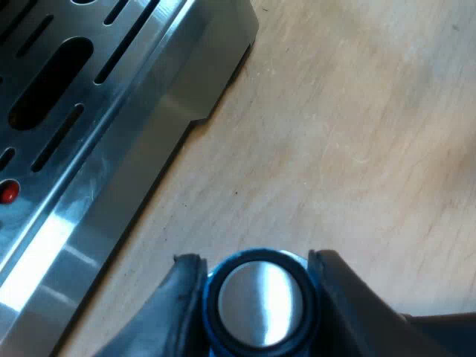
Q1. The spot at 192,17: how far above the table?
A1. Its height is 5.6 centimetres.

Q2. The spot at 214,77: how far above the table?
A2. It's 2.7 centimetres up.

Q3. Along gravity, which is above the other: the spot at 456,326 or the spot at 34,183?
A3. It's the spot at 34,183.

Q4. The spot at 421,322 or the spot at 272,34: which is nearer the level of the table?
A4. The spot at 272,34 is lower.

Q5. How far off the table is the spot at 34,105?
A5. It's 5.2 centimetres up.

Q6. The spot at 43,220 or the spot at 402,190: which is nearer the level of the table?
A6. The spot at 402,190 is lower.

